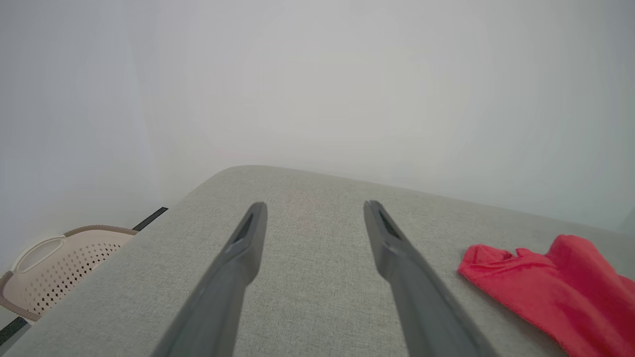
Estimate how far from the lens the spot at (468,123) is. About 22.0 inches.
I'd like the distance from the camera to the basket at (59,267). Close to 20.6 inches.
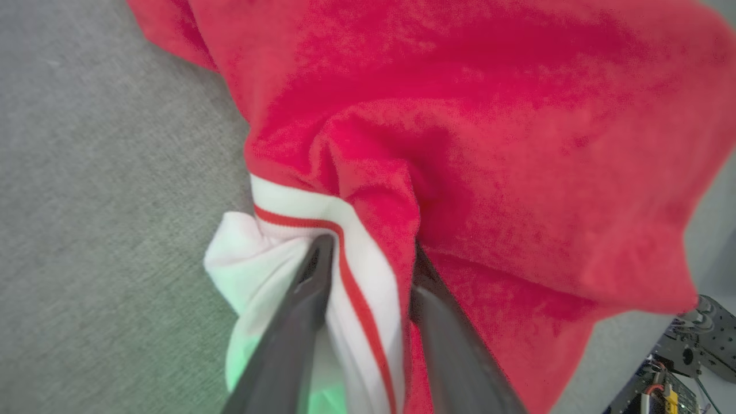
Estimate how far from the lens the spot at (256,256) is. About 4.0 inches.
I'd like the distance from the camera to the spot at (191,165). Close to 4.0 inches.
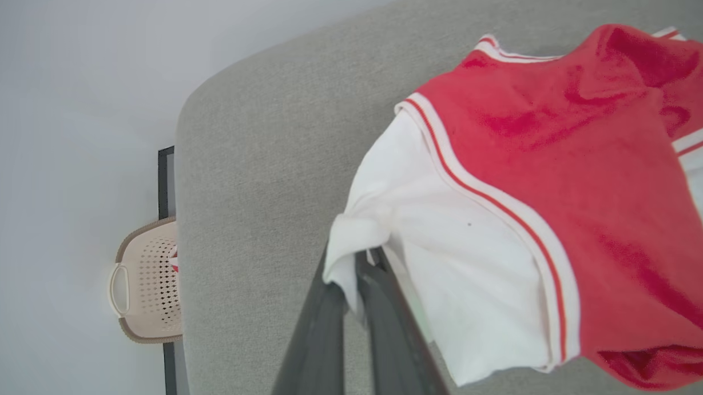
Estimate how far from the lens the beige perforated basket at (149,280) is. About 26.7 inches.
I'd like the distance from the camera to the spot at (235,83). Close to 14.4 inches.
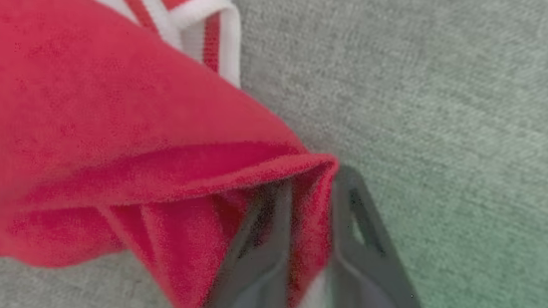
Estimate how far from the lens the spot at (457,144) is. About 4.1 inches.
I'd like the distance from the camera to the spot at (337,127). Close to 4.2 inches.
